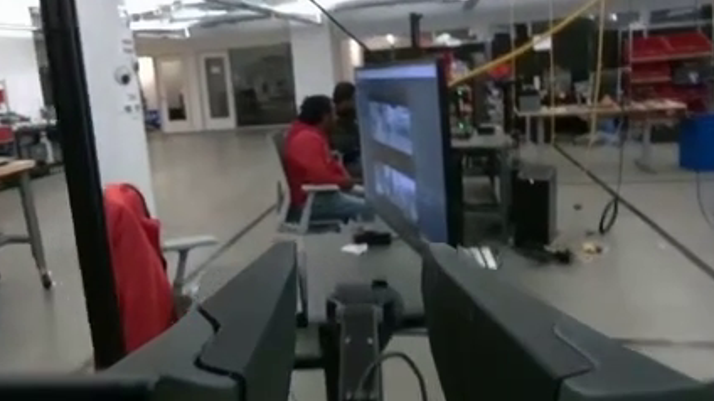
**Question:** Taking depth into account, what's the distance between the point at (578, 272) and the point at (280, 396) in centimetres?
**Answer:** Roughly 412 cm.

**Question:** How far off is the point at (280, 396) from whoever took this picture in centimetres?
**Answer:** The point at (280, 396) sits about 9 cm away.

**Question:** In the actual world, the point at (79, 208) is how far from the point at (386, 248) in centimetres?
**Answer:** It comes to 102 cm.

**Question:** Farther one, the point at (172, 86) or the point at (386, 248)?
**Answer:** Looks like the point at (172, 86).

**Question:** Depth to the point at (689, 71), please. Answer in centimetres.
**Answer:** Looks like 581 cm.

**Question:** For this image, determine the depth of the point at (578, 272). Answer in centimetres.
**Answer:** Maybe 389 cm.

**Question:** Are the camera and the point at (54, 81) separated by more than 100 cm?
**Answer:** No

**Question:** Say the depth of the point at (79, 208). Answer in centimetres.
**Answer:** 70 cm or so.

